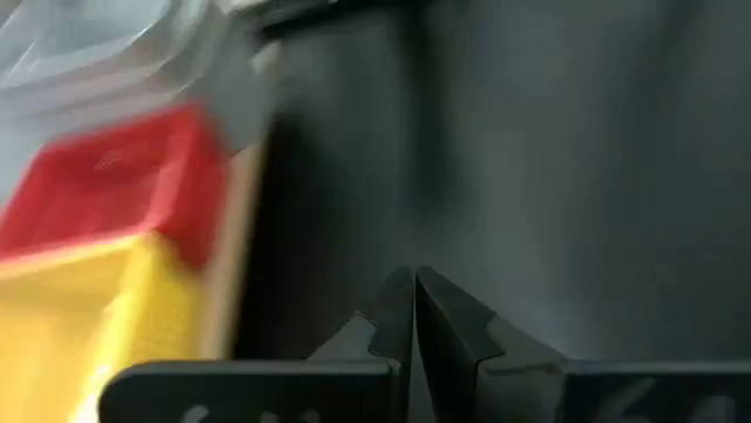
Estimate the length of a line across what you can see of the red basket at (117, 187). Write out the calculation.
Physical size ≈ 16.1 cm
Edge pixels: (22, 179), (223, 187)
Apparent size = √((223 − 22)² + (187 − 179)²) = 201 px
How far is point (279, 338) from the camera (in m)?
0.293
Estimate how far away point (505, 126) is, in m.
0.329
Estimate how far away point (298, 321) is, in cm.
29.6
